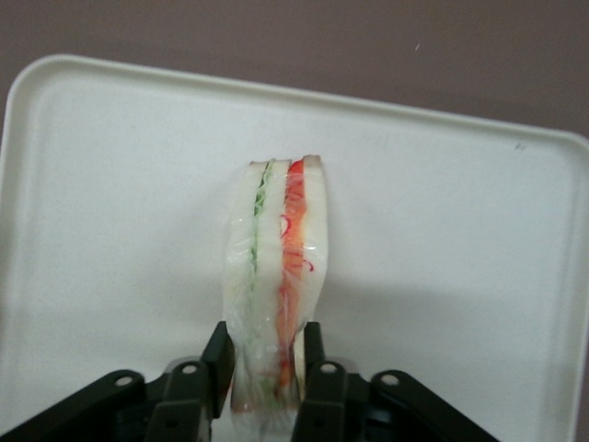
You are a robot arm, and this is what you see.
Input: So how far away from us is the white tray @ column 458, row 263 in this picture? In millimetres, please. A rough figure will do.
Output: 235
